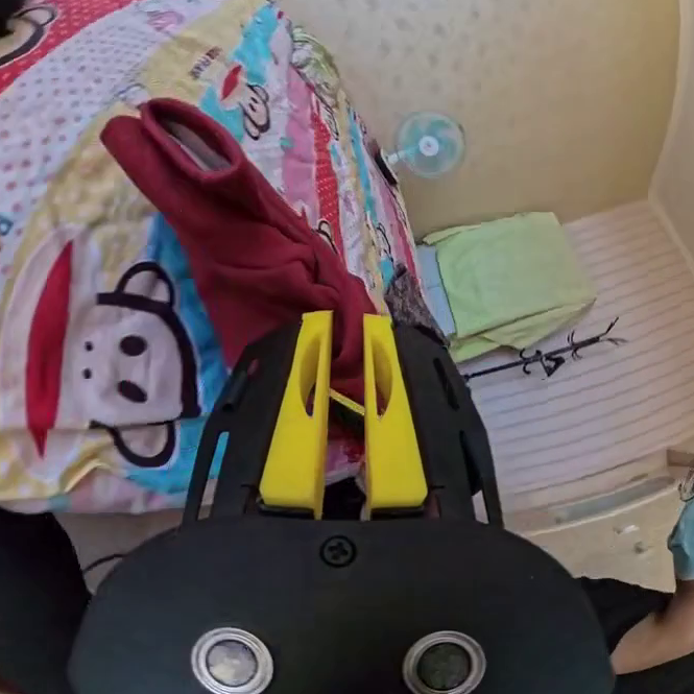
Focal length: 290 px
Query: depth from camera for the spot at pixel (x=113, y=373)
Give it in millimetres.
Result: 206
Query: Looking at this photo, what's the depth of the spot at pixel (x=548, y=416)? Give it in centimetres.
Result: 233.6
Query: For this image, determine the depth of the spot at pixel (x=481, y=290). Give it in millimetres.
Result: 2325
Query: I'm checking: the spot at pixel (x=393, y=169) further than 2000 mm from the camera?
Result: No.
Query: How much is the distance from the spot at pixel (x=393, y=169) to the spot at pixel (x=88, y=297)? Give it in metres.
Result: 1.860
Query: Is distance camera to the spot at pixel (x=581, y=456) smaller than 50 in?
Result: No.
